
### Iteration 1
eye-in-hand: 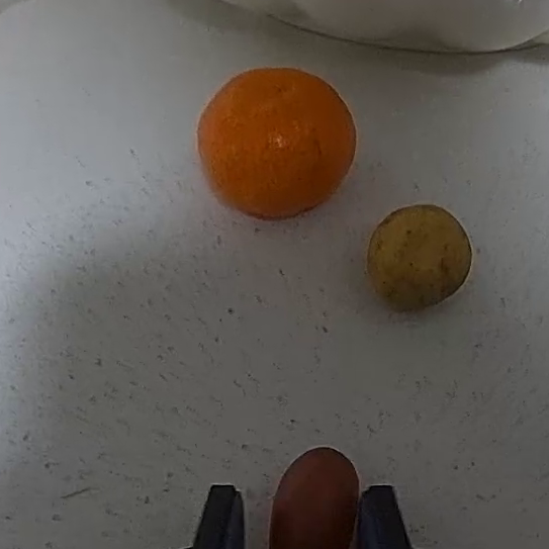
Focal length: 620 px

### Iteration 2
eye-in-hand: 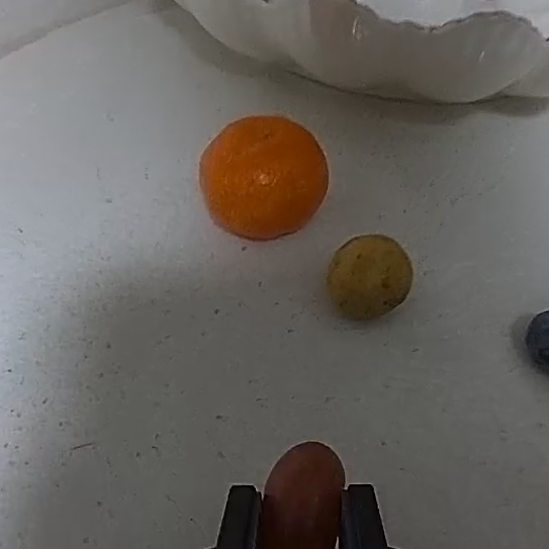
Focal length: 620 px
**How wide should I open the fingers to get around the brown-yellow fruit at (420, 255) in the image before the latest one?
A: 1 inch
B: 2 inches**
A

